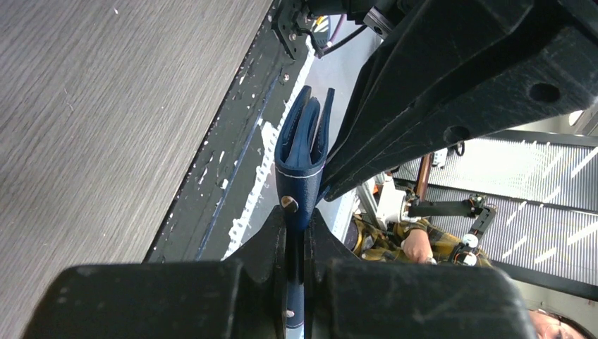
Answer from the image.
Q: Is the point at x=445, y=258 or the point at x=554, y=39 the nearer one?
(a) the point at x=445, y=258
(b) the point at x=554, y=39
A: (b) the point at x=554, y=39
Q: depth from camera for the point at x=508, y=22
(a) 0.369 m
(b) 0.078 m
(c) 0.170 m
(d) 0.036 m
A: (b) 0.078 m
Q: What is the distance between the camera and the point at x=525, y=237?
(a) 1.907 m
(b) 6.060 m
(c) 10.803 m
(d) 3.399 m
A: (d) 3.399 m
